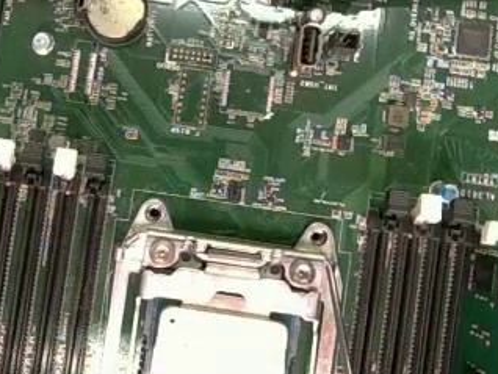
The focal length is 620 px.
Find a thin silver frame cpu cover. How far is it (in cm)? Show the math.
Position in the image: (213, 277)
Edge pixels: (104, 332), (334, 359)
Size in the image = sqrt((334 - 104)^2 + (359 - 332)^2) = 232 px
Actual size: about 7.7 cm
Distance from the camera = focal length * actual size / size in the image = 620 * 7.7 / 232 = 20.6 cm
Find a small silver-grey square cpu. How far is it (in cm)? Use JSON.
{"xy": [216, 360], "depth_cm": 19.8}
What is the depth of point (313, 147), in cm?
21.1
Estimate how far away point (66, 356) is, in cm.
20.6
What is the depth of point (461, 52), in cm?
21.1
